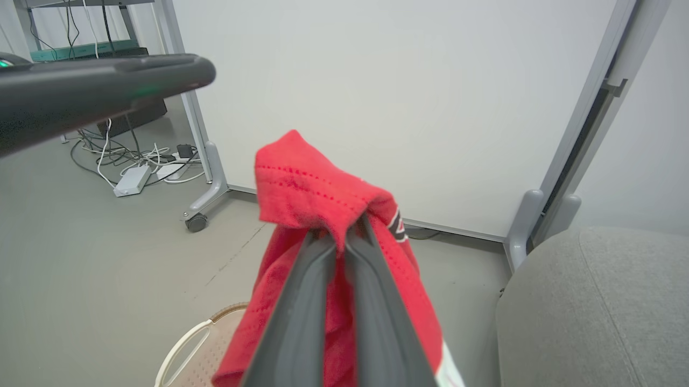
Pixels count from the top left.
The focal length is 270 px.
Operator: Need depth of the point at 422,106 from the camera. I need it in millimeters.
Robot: 604 millimeters.
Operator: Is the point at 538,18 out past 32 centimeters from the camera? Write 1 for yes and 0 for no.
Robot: 1
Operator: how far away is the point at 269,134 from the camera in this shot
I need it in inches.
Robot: 30.8 inches.
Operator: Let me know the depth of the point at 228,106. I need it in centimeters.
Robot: 77.9 centimeters.
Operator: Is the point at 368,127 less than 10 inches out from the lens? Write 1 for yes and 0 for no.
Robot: 0
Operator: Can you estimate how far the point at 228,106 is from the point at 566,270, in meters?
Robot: 0.854 meters.
